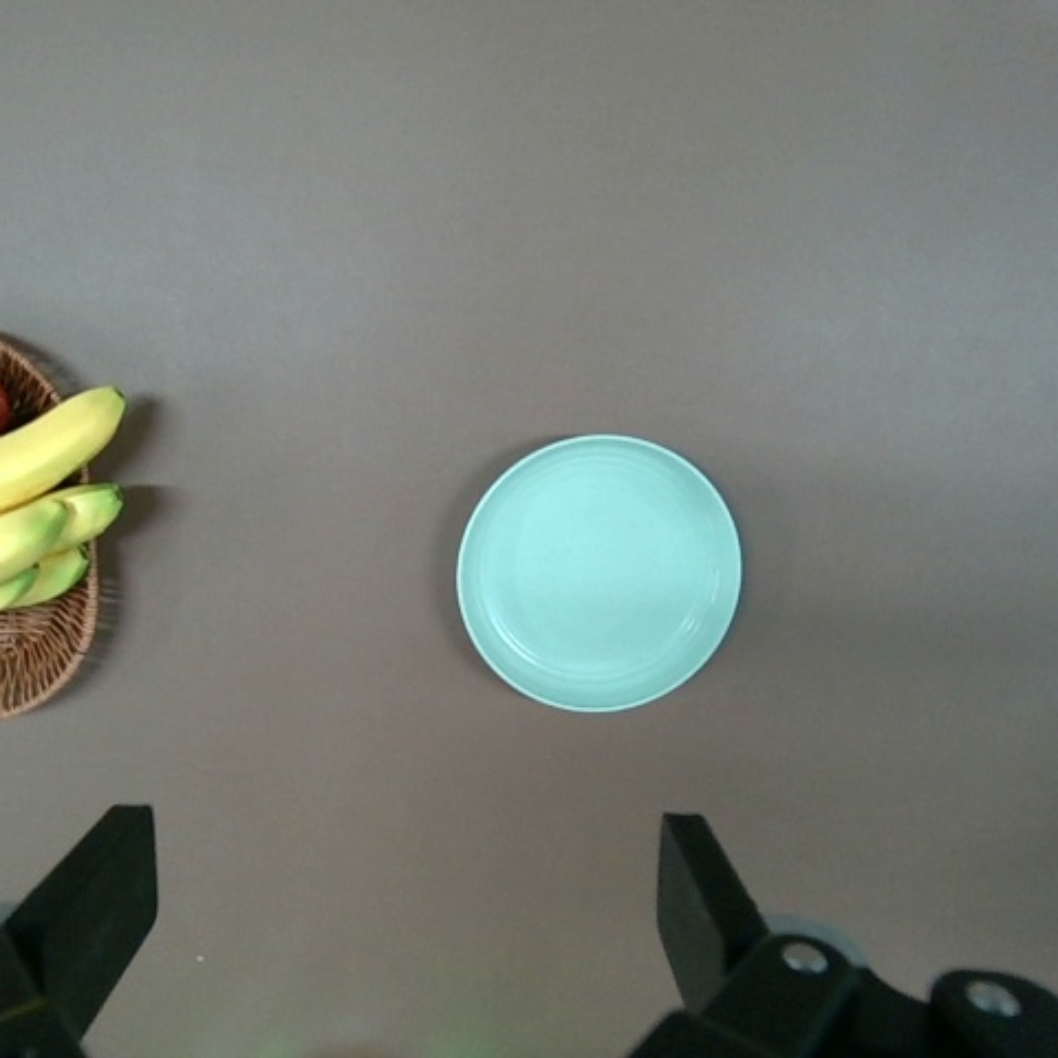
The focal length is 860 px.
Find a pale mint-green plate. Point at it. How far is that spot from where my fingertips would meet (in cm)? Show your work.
Where the fingertips would meet: at (409, 861), depth ≈ 16.4 cm
Pale mint-green plate: at (600, 549), depth ≈ 61.2 cm
Ahead = object depth − fingertip depth = 61.2 − 16.4 = 44.8 cm
Right of the fingertips ≈ 10.9 cm
Down from the fingertips ≈ -5.4 cm
Distance = √(ahead² + right² + down²) = √(44.8² + 10.9² + (-5.4)²) = 46.4 cm
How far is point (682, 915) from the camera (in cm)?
13.5
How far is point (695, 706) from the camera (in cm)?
64.0
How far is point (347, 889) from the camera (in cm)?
66.7
